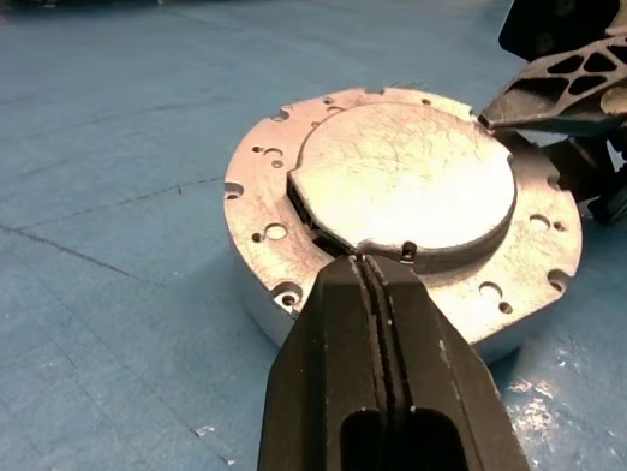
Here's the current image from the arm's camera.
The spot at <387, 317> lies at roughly 7.4 cm from the camera.
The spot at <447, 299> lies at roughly 10.8 cm from the camera.
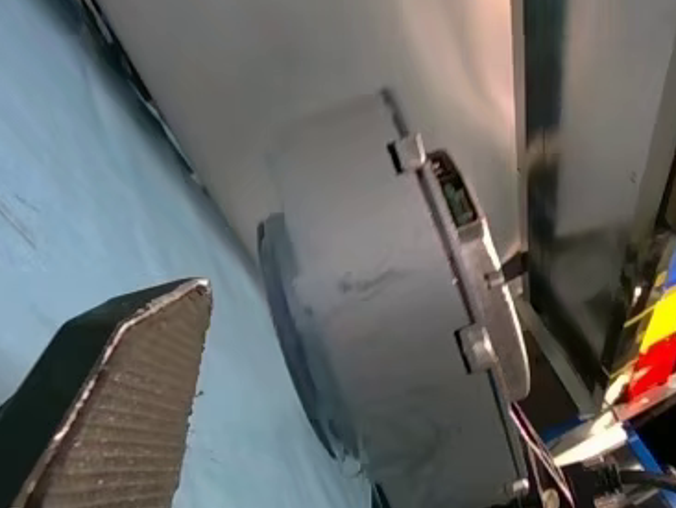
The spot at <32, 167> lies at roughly 31.7 cm from the camera.
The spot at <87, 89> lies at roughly 49.5 cm from the camera.
